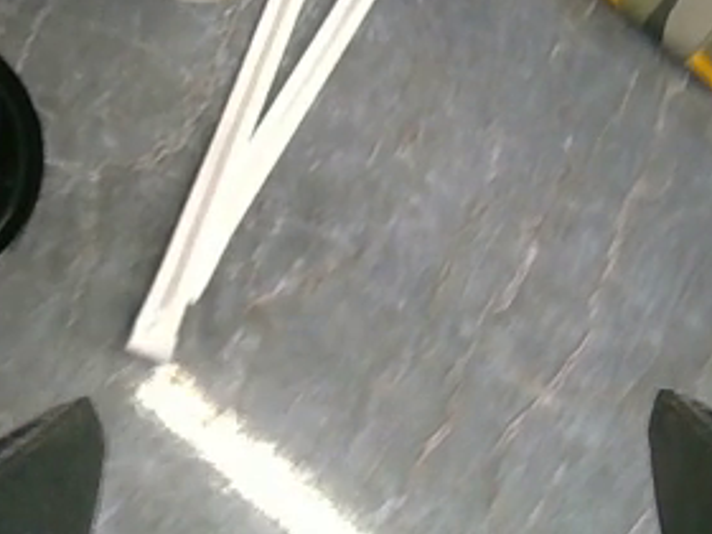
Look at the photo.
Given the surface at (x=619, y=258) and the surface at (x=125, y=367), return the one farther from the camera.
Options: the surface at (x=125, y=367) | the surface at (x=619, y=258)
the surface at (x=619, y=258)
Which is more close to camera, the surface at (x=286, y=423) or the surface at (x=509, y=26)?
Options: the surface at (x=286, y=423) | the surface at (x=509, y=26)
the surface at (x=286, y=423)
How much more distant from the viewpoint is the surface at (x=664, y=321) than the surface at (x=359, y=319)?
Options: 2.4 inches | 3.9 inches
2.4 inches
How far are the surface at (x=349, y=90) and the surface at (x=509, y=26) from each other?
Options: 15.0 inches | 7.2 inches | 1.6 inches | 3.4 inches
3.4 inches
Find the depth of the surface at (x=349, y=90).
Options: 7.4 inches | 15.7 inches
15.7 inches
Can you measure the surface at (x=619, y=258) to the surface at (x=359, y=319)?
Options: 10.9 inches | 5.1 inches
5.1 inches
